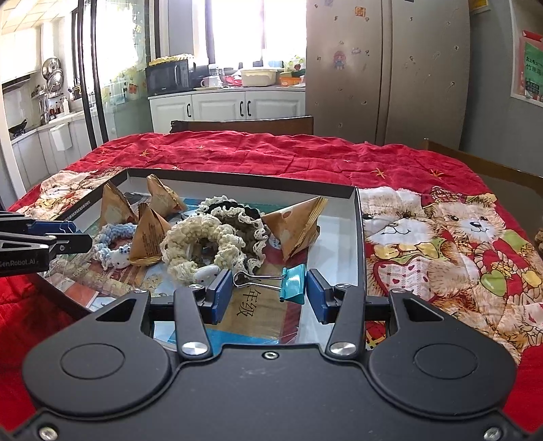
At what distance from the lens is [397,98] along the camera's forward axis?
1089mm

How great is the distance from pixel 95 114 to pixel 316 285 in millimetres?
2089

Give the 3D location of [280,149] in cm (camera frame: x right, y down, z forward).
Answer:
(2.1, -12.3, 47.3)

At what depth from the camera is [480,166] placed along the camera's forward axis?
505mm

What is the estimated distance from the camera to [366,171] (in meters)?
0.38

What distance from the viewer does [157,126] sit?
1966 mm

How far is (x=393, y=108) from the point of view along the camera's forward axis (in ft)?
3.67

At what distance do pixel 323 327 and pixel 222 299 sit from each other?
3.53 inches

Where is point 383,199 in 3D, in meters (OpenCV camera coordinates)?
(0.147, -0.018, 0.304)

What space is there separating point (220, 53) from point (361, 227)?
7.721ft

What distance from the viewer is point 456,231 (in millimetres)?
246

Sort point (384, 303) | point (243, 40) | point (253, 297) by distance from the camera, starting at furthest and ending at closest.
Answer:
point (243, 40), point (253, 297), point (384, 303)

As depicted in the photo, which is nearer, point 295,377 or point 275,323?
point 295,377

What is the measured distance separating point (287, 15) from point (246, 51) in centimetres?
49.9

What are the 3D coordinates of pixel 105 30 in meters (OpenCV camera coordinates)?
(-1.309, -1.457, 1.279)

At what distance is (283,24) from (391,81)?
47.55 inches

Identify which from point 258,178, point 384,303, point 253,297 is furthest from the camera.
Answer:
point 258,178

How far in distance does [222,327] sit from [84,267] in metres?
0.16

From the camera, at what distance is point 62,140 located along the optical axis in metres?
2.01

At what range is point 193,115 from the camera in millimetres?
1823

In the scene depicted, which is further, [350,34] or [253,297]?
[350,34]

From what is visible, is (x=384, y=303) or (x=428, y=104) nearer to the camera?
(x=384, y=303)

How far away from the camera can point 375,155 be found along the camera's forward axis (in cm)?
44.7
